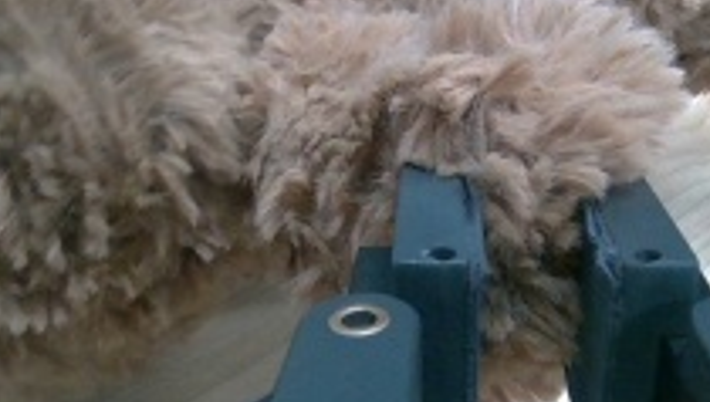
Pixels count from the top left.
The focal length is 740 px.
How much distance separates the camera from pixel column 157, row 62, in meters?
The camera is 0.123 meters from pixel column 157, row 62.
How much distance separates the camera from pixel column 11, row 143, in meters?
The camera is 0.110 meters from pixel column 11, row 143.
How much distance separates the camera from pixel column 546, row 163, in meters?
The camera is 0.098 meters from pixel column 546, row 163.
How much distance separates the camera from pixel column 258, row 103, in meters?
The camera is 0.125 meters from pixel column 258, row 103.
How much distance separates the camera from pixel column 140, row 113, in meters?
The camera is 0.119 meters from pixel column 140, row 113.
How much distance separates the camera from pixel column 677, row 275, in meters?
The camera is 0.079 meters from pixel column 677, row 275.
